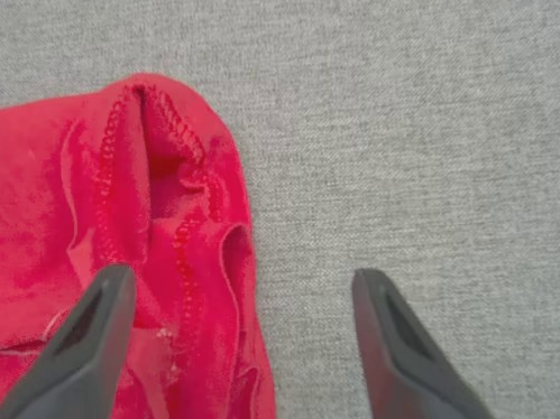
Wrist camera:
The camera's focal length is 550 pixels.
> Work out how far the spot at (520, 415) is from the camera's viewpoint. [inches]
5.6 in.
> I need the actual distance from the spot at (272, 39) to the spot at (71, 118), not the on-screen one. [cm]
~6.8 cm
